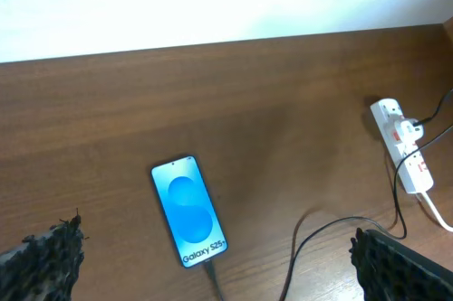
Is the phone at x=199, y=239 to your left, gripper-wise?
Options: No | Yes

Yes

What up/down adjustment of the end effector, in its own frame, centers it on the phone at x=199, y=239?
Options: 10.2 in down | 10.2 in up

10.2 in down

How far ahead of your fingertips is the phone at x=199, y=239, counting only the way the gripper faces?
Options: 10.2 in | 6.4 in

10.2 in

